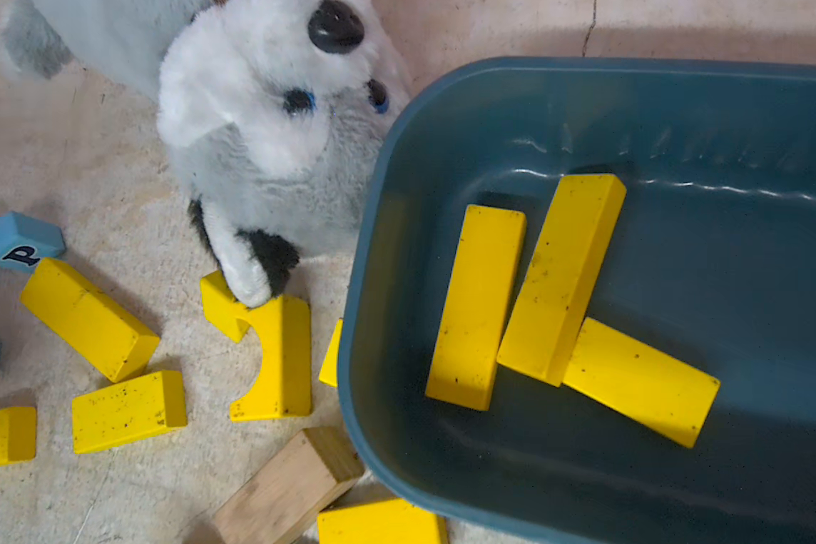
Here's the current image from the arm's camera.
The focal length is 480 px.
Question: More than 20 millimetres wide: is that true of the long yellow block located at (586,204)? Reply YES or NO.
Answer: YES

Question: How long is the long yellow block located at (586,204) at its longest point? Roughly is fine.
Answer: About 89 millimetres

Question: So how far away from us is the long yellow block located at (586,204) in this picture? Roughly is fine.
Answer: About 217 millimetres

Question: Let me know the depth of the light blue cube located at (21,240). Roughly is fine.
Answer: About 284 millimetres

